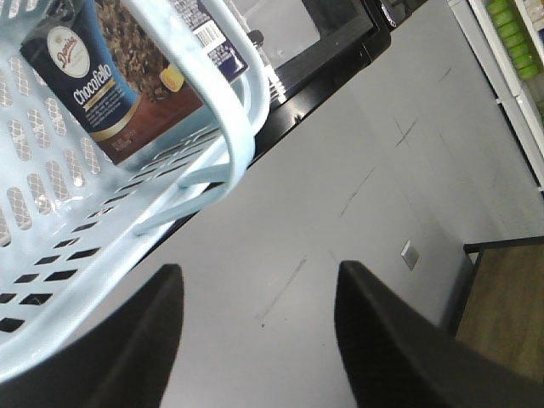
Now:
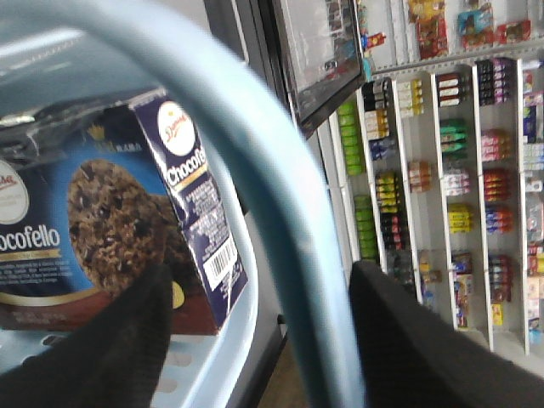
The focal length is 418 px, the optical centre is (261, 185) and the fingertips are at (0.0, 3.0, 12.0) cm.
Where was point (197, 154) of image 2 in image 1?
out of view
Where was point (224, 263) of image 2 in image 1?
[207, 41]
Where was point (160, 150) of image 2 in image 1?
out of view
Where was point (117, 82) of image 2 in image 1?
out of view
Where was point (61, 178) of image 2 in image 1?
[92, 18]
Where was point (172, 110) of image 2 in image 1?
out of view
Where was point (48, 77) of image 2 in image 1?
out of view
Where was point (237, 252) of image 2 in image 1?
[223, 34]
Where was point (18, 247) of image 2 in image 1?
[95, 90]
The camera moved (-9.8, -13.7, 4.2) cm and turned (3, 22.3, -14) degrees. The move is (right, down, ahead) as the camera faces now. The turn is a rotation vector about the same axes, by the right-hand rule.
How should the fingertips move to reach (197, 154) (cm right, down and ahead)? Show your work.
Match in image 1: out of view, so can't triangulate
Depth ≈ 19.5 cm
Right of the camera = (x - centre x) * depth / focal length = (197 - 261) * 19.5 / 418 = -3.0 cm
Down from the camera = (y - centre y) * depth / focal length = (154 - 185) * 19.5 / 418 = -1.4 cm
From the fingertips = (right, down, depth) - fingertips = (-3.0, -1.4, 19.5) - (0.0, 3.0, 12.0) = (-3.0, -4.4, 7.5) cm
Between the fingers? no
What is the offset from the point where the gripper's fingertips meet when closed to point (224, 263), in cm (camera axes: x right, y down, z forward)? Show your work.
Match in image 1: (207, 41)
Lens distortion: small
Without the rotation = (207, 41) rotated by (-3, -22.3, 14) degrees = (68, 19)
Shift in y = 19 - 263 = -244 px
Pixels from centre = 19 - 185 = -166 px
Depth = (focal length * move down - pixels from centre * move ahead) / shift = (418 * (-13.7) - (-166) * 4.2) / (-244) = (-5726.6 - (-697.2)) / (-244) = -5029.4 / (-244) = 20.6 cm
Right of the camera = (x - centre x) * depth / focal length = (224 - 261) * 20.6 / 418 = -1.8 cm
Down from the camera = (y - centre y) * depth / focal length = (263 - 185) * 20.6 / 418 = 3.8 cm
From the fingertips = (right, down, depth) - fingertips = (-1.8, 3.8, 20.6) - (0.0, 3.0, 12.0) = (-1.8, 0.8, 8.6) cm
Between the fingers? no
